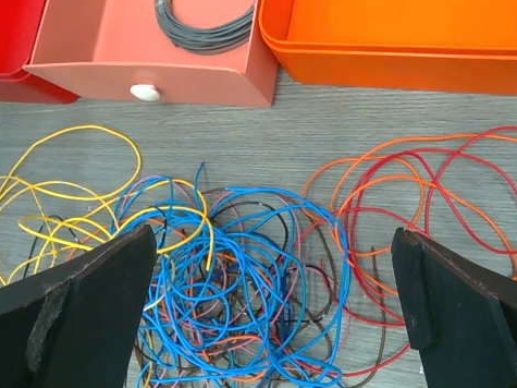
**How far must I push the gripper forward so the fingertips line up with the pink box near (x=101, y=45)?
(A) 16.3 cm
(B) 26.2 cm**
(B) 26.2 cm

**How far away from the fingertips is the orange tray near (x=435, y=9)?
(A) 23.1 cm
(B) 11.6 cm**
(A) 23.1 cm

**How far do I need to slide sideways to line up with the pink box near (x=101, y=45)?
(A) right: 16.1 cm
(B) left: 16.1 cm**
(B) left: 16.1 cm

